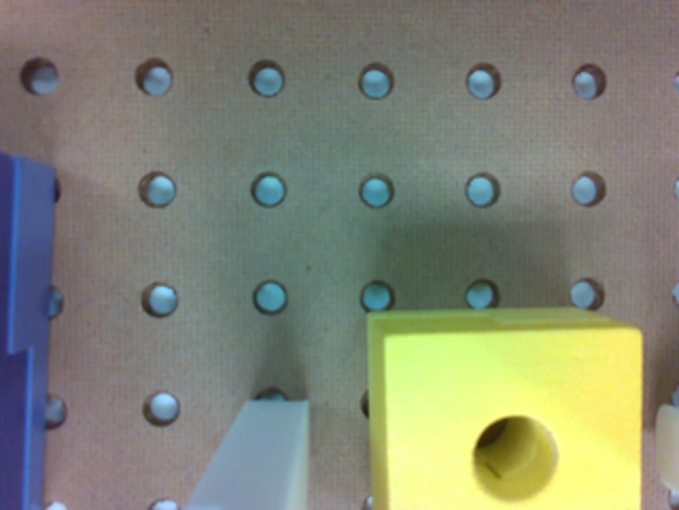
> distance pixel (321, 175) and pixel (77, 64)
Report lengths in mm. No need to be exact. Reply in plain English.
The vector from pixel (321, 175) to pixel (77, 64) has a length of 60 millimeters.
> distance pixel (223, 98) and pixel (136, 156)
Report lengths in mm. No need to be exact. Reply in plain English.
The vector from pixel (223, 98) to pixel (136, 156) has a length of 24 millimeters.
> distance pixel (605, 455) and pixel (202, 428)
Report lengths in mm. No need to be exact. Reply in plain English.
The vector from pixel (605, 455) to pixel (202, 428) has a length of 88 millimeters.
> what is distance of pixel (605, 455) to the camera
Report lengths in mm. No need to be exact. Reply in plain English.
The z-distance from the camera to pixel (605, 455) is 128 millimeters.
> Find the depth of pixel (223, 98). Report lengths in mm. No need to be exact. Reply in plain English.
From the viewpoint of this photo, pixel (223, 98) is 150 millimeters away.
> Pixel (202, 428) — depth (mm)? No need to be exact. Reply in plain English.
In this image, the depth of pixel (202, 428) is roughly 153 millimeters.
